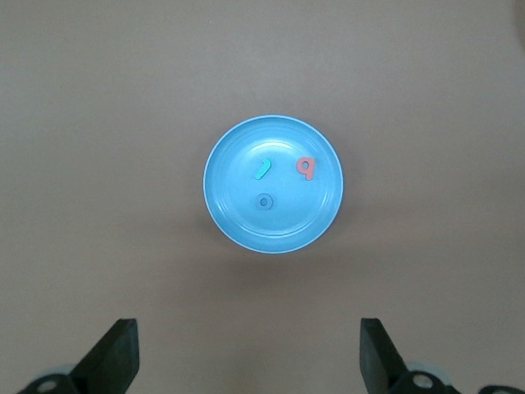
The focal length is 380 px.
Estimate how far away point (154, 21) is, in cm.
52.5
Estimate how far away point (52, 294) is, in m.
0.580
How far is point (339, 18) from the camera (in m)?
0.524
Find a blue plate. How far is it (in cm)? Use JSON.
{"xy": [272, 172], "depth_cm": 54.6}
